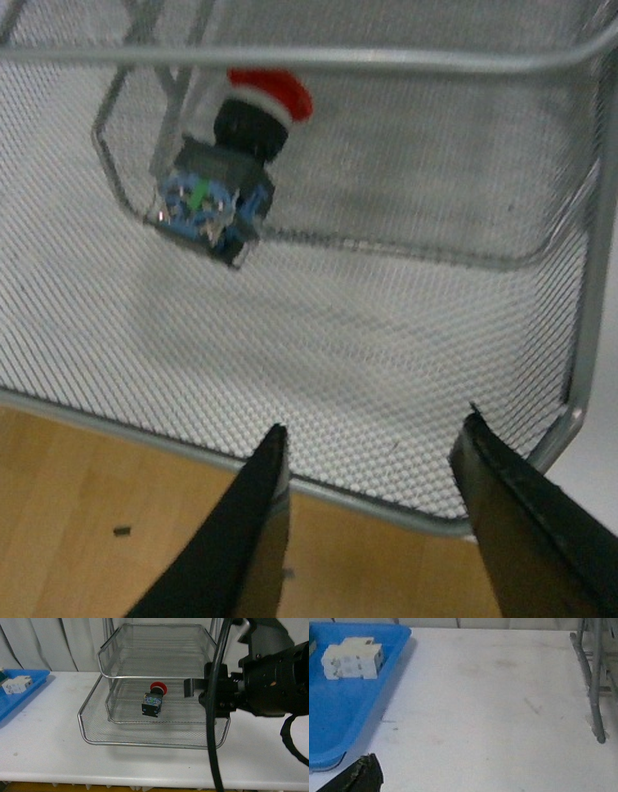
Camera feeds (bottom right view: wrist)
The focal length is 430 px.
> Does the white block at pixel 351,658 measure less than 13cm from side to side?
yep
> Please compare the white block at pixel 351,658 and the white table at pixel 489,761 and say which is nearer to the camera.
the white table
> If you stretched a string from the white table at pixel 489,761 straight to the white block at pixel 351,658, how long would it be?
261mm
